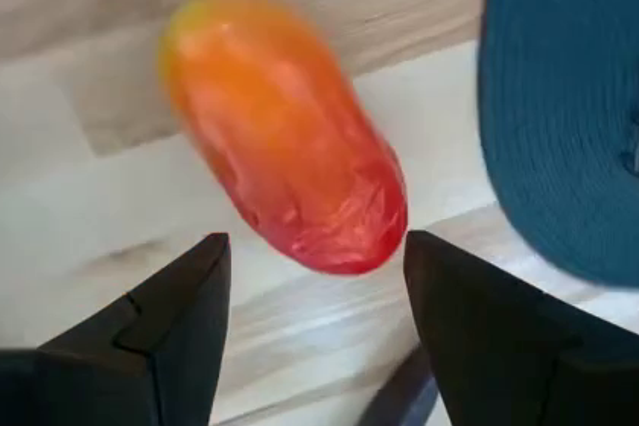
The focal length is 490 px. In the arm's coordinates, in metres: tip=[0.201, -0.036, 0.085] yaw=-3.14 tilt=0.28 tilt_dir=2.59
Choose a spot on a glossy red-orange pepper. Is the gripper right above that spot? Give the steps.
Glossy red-orange pepper: at (289, 142)
Going straight down, the gripper lands at: (273, 169)
Gap right in the image ≈ 0.005 m
Gap up in the image ≈ 0.008 m
Image right, in the arm's axes = (cos(yaw), sin(yaw)) = (cos(-3.14), sin(-3.14)) = (-1.000, -0.002)
Image up, in the arm's axes = (-sin(yaw), cos(yaw)) = (0.002, -1.000)
Move = gap right · image right + gap up · image up = 0.005 · (-1.000, -0.002) + 0.008 · (0.002, -1.000) = (-0.005, -0.008) m
Target = tip + move = (0.201, -0.036) + (-0.005, -0.008) = (0.196, -0.044) m
Length of the move = √((-0.005)² + (-0.008)²) = 0.009 m
Lined up (within 0.02 m)? 0.009 < 0.02, so yes
